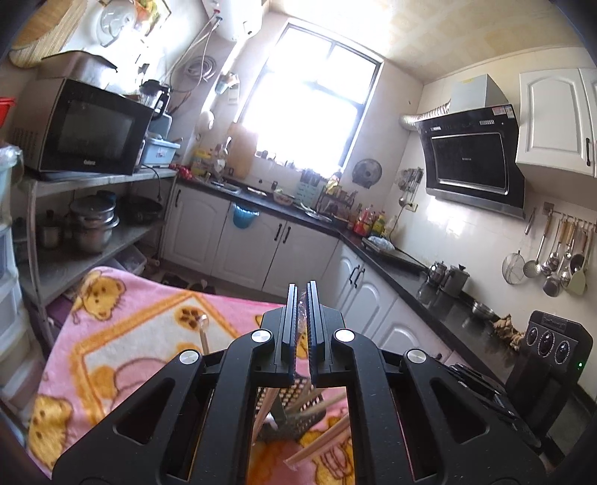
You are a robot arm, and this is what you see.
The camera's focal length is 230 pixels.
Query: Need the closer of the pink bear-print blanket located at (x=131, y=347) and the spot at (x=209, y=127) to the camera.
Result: the pink bear-print blanket located at (x=131, y=347)
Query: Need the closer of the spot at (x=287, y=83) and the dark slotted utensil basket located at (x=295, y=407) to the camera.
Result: the dark slotted utensil basket located at (x=295, y=407)
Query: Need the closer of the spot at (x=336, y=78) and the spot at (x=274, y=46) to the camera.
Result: the spot at (x=274, y=46)
